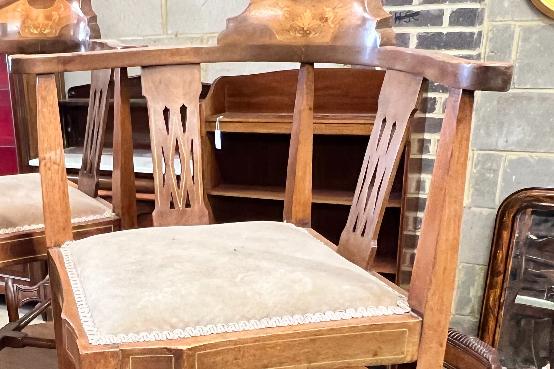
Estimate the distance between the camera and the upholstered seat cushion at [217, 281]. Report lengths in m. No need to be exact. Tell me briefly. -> 1.3 metres or so.
